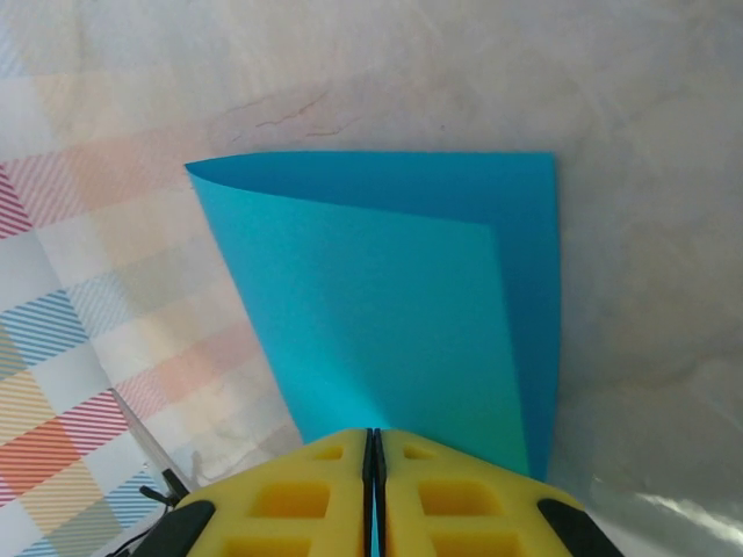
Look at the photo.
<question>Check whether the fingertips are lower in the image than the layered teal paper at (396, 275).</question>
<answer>yes</answer>
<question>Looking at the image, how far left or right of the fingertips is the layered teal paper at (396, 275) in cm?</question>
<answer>right 0.3 centimeters</answer>
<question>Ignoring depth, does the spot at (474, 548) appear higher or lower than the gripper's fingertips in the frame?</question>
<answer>lower</answer>
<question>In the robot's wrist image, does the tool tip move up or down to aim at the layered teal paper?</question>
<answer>up</answer>
